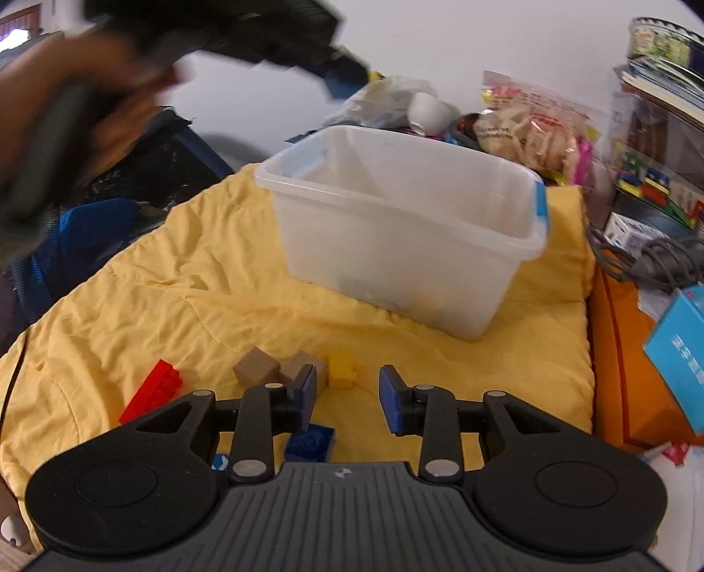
1. Estimate the distance that separates the point at (618, 209) and the yellow quilt at (176, 282). No need to be exact.
74 cm.
2. Identify whichever of the point at (256, 159) and the point at (515, 376) lies farther from the camera.
The point at (256, 159).
3. Depth reading at the yellow brick at (342, 368)? No need to be exact.
27 cm.
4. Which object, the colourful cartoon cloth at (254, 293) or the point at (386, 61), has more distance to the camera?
No colourful cartoon cloth in this image.
